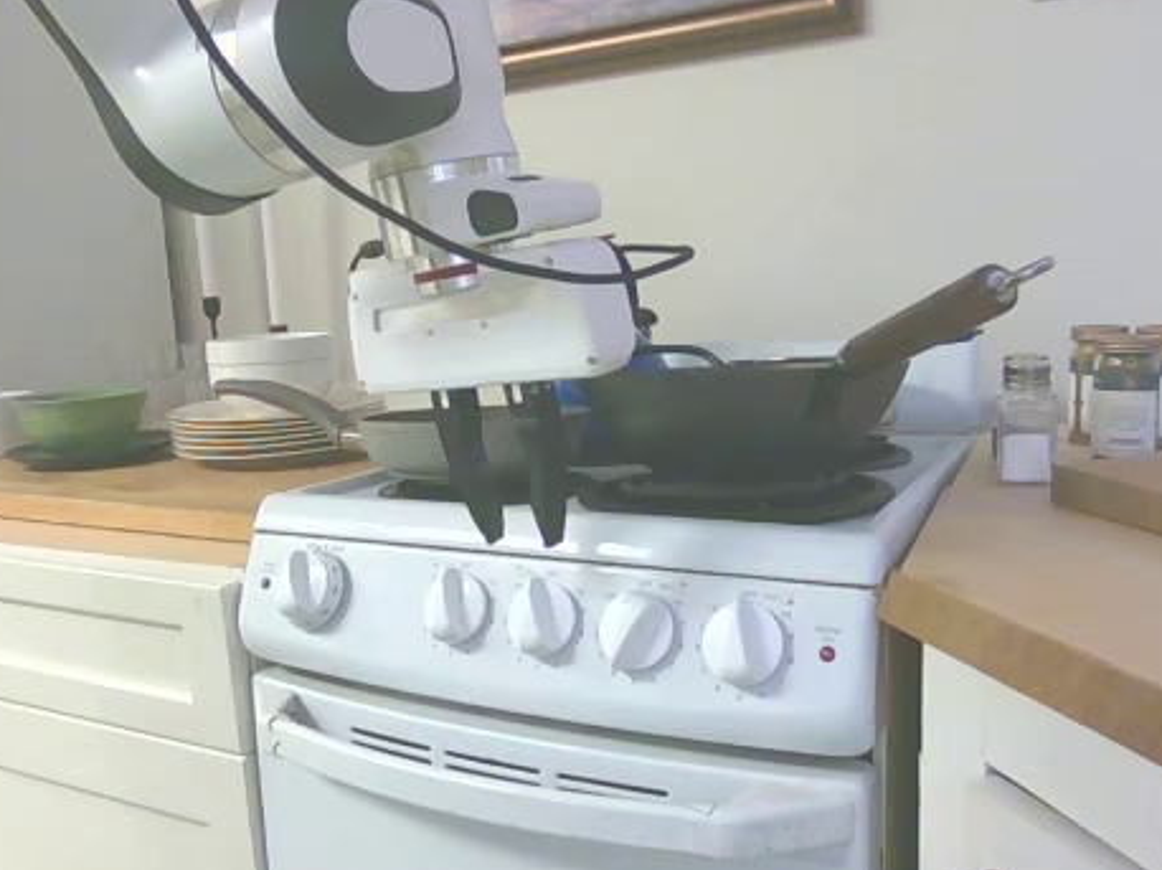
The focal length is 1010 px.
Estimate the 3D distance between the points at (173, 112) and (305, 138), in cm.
7.5
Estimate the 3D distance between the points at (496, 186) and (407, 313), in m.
0.112
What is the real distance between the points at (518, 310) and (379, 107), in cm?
13.1
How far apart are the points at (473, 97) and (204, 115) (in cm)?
13.8
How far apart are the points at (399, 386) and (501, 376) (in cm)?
8.7
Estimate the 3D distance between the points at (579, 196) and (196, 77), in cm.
19.4
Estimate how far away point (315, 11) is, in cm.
44.3
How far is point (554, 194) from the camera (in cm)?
51.7
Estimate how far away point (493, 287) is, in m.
0.554
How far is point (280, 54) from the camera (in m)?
0.442
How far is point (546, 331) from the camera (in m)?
0.534
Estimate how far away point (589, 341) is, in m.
0.516
